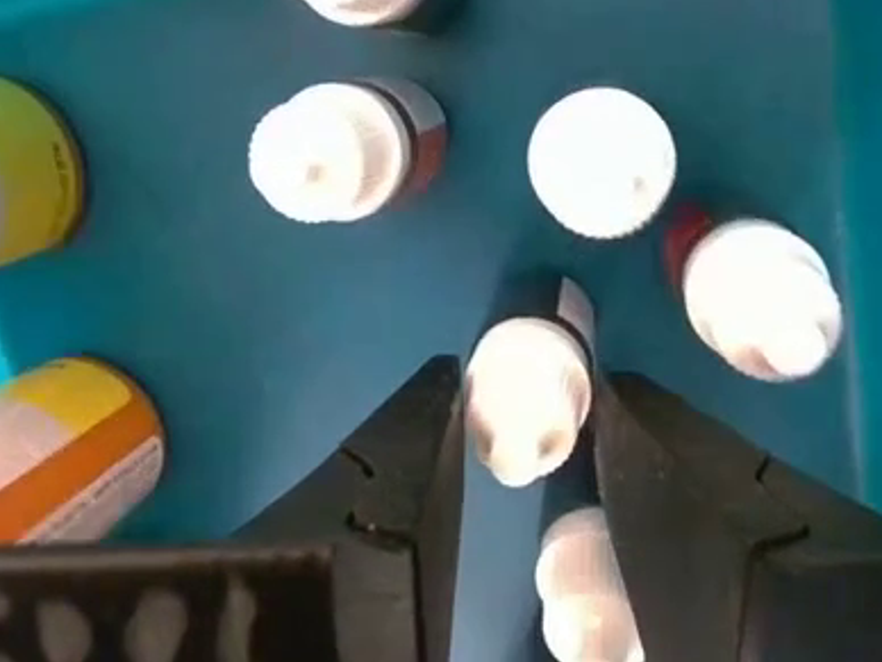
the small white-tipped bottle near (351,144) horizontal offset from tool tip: 25 millimeters to the left
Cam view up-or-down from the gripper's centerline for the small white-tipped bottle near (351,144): Up
